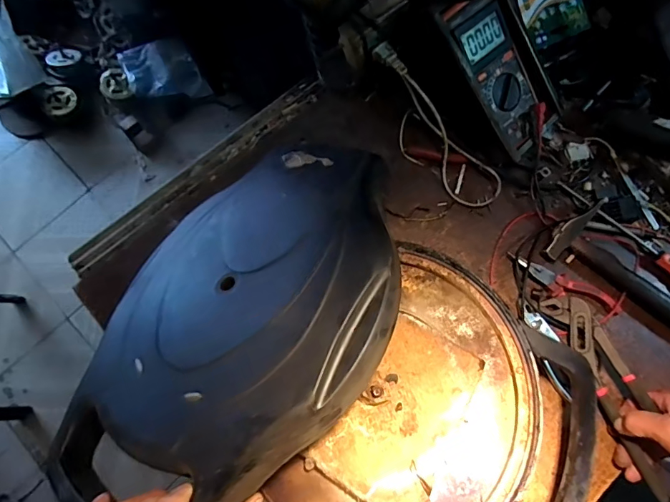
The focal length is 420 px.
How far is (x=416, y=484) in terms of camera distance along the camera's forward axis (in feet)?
1.210

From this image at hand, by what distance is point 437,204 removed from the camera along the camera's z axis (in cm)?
53.5

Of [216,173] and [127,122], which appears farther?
[127,122]

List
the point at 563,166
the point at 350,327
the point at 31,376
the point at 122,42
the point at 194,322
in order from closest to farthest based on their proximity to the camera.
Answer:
1. the point at 350,327
2. the point at 194,322
3. the point at 563,166
4. the point at 31,376
5. the point at 122,42

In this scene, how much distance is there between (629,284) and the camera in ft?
1.568

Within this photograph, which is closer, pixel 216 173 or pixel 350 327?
pixel 350 327

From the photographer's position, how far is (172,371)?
0.385 metres

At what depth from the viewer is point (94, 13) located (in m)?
1.495

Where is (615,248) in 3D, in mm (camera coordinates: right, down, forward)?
(355, -3, 500)

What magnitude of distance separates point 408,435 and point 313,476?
0.094 meters

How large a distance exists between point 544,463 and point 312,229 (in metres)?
0.368

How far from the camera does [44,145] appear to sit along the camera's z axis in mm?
1496

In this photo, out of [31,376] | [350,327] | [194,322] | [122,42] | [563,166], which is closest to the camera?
[350,327]

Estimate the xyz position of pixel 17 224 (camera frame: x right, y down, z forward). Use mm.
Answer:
(-972, -81, 1415)

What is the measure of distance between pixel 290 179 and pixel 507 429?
1.096 ft

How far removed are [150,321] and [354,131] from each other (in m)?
0.338

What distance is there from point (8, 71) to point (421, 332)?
58.85 inches

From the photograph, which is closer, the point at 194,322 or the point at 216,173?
the point at 194,322

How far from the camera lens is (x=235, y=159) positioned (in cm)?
59.1

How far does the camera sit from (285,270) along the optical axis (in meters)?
0.402

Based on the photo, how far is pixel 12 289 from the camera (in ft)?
4.387

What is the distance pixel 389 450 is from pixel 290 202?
0.261m

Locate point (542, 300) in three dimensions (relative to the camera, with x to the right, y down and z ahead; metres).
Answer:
(0.253, 0.061, 0.492)
